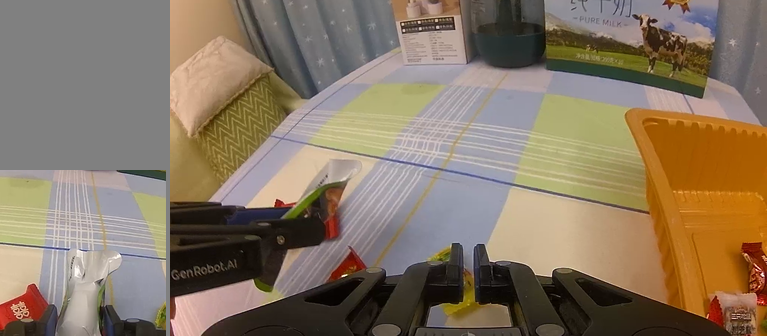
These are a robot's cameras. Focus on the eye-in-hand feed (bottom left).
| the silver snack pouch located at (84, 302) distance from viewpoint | 15 cm |
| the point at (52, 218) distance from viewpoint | 33 cm |
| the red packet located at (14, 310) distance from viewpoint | 18 cm |
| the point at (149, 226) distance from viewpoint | 35 cm |
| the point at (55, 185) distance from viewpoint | 41 cm |
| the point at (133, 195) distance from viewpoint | 42 cm |
